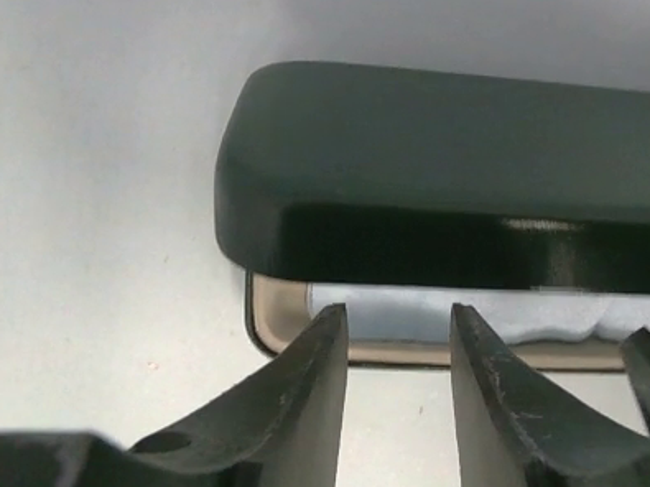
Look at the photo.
What's the z-distance of the black case at x=530, y=176 from the camera in cm? Round it. Answer in a sentence. Seen from the camera, the black case at x=530, y=176 lies at a depth of 10 centimeters.
am i right that the spot at pixel x=195, y=448 is further from camera than the spot at pixel x=537, y=69
Answer yes or no. no
How far is the black case at x=530, y=176 to the spot at pixel x=195, y=448 in cm? Round it. Answer in a sentence. The direct distance between the black case at x=530, y=176 and the spot at pixel x=195, y=448 works out to 6 centimeters.
For the spot at pixel x=176, y=354 and the spot at pixel x=471, y=270, which is farther from the camera? Answer in a sentence. In terms of distance to the camera, between the spot at pixel x=176, y=354 and the spot at pixel x=471, y=270 the larger belongs to the spot at pixel x=176, y=354.
Determine whether the spot at pixel x=519, y=97 is positioned farther from the camera than the spot at pixel x=566, y=211. Answer yes or no. yes
Camera distance of the spot at pixel x=637, y=264 in cm? Round it. Answer in a sentence. The distance from the camera to the spot at pixel x=637, y=264 is 9 centimeters.
